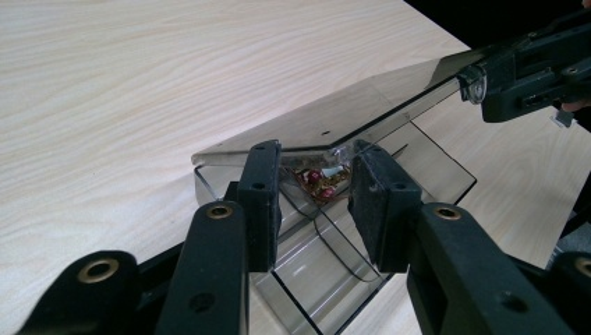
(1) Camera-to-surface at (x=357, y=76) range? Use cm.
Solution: 36.7 cm.
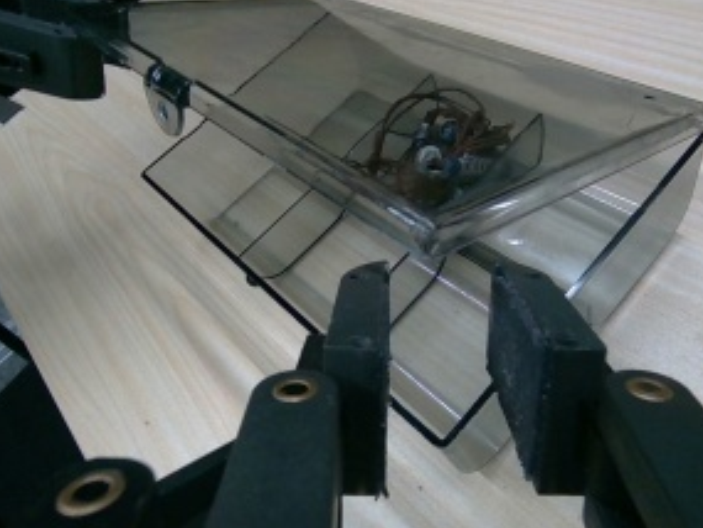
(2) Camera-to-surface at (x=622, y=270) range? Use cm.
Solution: 15.8 cm.
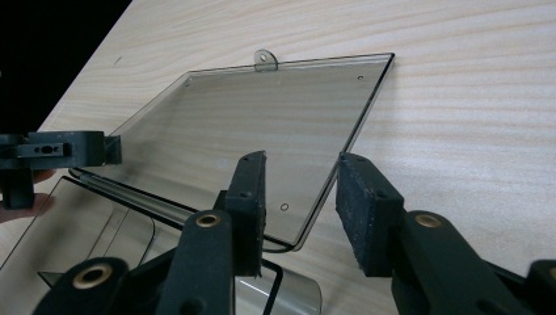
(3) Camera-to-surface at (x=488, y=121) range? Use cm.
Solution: 12.0 cm.
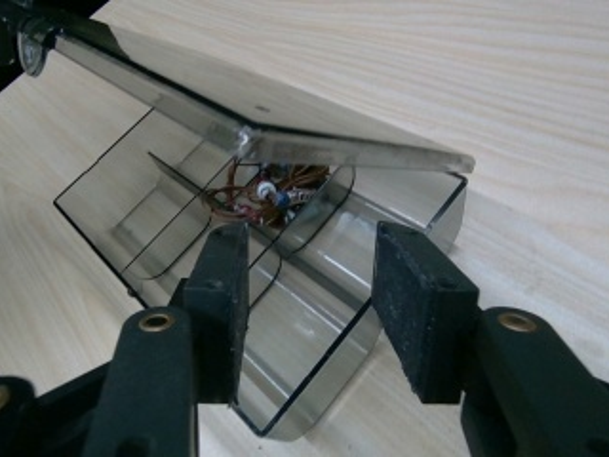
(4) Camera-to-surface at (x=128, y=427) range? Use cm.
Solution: 4.7 cm.
